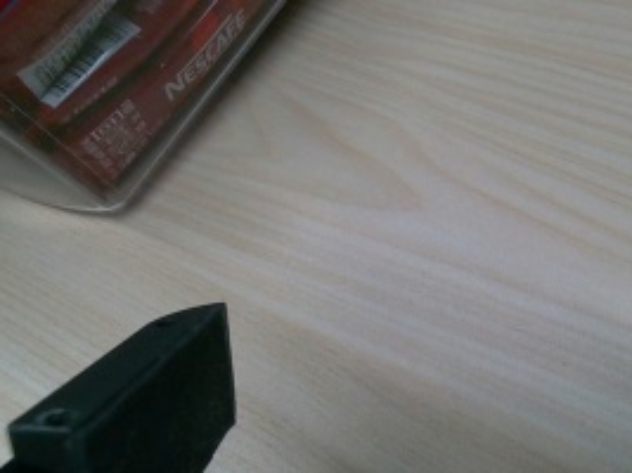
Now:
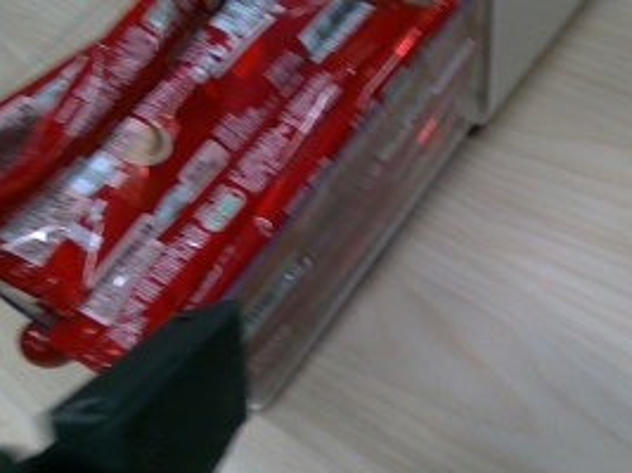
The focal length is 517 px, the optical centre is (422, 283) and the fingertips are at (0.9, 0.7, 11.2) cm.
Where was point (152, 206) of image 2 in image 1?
out of view
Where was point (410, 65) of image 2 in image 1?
out of view
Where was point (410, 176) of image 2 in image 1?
out of view
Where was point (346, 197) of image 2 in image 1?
out of view
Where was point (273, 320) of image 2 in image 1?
[102, 81]
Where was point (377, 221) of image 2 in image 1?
[232, 6]
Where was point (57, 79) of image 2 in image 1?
out of view
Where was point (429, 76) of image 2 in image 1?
out of view
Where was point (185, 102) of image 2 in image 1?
out of view
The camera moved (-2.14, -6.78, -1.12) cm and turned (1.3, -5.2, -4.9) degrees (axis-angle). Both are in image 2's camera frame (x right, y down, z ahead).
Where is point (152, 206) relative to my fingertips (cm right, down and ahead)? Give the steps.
Match in image 1: out of view, so can't triangulate
Estimated depth ≈ 14.1 cm
Right of the camera = (x - centre x) × depth / focal length = (152 - 422) × 14.1 / 517 = -7.4 cm
Down from the camera = (y - centre y) × depth / focal length = (206 - 283) × 14.1 / 517 = -2.1 cm
Offset = (right, down, depth) - fingertips = (-7.4, -2.1, 14.1) - (0.9, 0.7, 11.2) = (-8.3, -2.8, 2.9) cm
Between the fingers? no
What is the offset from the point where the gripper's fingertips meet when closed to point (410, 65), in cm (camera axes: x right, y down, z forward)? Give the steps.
Match in image 1: out of view, so can't triangulate
Estimated depth ≈ 15.4 cm
Right of the camera = (x - centre x) × depth / focal length = (410 - 422) × 15.4 / 517 = -0.4 cm
Down from the camera = (y - centre y) × depth / focal length = (65 - 283) × 15.4 / 517 = -6.5 cm
Offset = (right, down, depth) - fingertips = (-0.4, -6.5, 15.4) - (0.9, 0.7, 11.2) = (-1.3, -7.2, 4.2) cm
Between the fingers? no
